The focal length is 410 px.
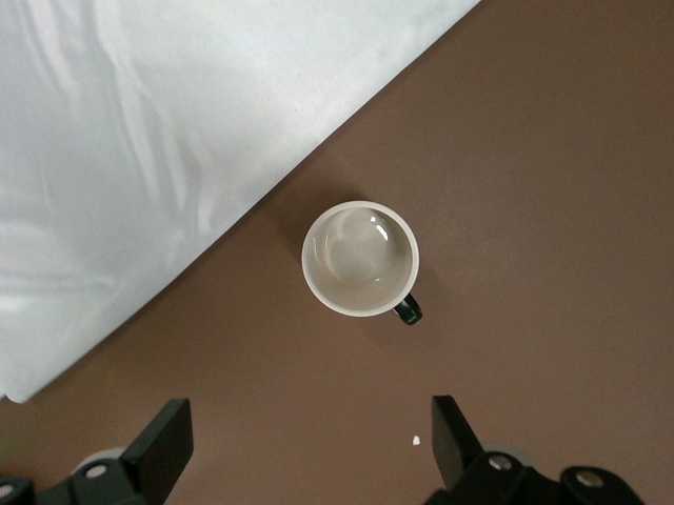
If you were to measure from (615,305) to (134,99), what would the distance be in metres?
0.526

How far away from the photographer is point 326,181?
40.8cm

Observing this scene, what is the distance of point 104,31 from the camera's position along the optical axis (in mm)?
402

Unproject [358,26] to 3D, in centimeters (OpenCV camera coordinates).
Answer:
(1.8, -21.6, 38.3)

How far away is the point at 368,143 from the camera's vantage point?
1.311 ft

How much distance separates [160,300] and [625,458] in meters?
0.518

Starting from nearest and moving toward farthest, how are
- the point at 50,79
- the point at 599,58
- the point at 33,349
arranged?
the point at 599,58
the point at 50,79
the point at 33,349

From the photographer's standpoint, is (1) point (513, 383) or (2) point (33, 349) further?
(2) point (33, 349)

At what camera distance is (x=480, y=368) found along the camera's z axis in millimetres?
421

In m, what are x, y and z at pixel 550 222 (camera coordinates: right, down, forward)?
(0.206, -0.031, 0.396)

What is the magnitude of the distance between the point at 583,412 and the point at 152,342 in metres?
0.465

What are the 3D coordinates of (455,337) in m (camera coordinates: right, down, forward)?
(0.119, 0.086, 0.419)

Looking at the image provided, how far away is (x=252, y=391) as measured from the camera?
44.4 centimetres

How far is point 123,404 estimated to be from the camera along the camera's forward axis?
1.503 ft

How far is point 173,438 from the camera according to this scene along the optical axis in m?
0.132

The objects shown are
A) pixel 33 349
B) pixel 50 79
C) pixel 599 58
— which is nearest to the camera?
pixel 599 58

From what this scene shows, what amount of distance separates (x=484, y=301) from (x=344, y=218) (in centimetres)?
16.5

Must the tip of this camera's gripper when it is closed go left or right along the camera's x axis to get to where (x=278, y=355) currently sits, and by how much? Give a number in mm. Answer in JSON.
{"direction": "left", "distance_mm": 55}

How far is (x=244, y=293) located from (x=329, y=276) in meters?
0.094

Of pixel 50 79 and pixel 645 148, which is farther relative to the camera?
pixel 50 79

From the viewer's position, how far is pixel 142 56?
403 mm

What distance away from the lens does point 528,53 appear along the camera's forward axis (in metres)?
0.377

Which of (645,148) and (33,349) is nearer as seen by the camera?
(645,148)

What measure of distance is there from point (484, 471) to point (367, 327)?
12.83 inches

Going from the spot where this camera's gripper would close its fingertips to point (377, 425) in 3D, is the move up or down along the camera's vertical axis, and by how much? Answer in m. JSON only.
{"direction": "down", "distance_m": 0.126}

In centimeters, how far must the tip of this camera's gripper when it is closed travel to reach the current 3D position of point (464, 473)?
7.5

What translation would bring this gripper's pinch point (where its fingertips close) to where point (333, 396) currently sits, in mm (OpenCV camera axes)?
(4, 93, 274)
